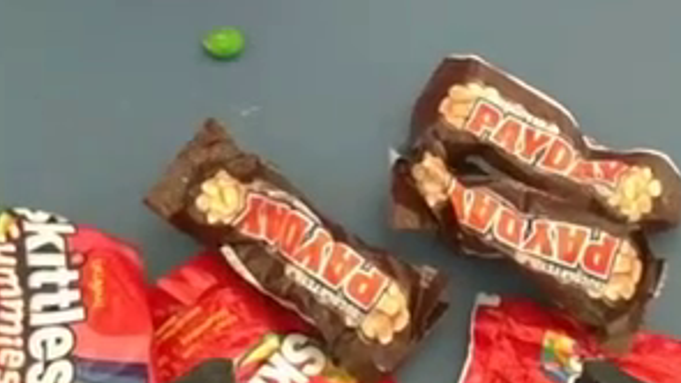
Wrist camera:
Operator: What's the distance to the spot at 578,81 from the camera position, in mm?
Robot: 299 millimeters
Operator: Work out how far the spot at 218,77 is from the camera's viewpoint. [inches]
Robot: 11 inches
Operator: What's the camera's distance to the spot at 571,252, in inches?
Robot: 9 inches
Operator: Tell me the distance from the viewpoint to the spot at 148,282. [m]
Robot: 0.23 meters
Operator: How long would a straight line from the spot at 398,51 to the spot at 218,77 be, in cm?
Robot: 7 centimeters
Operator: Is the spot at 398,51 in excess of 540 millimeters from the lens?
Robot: no
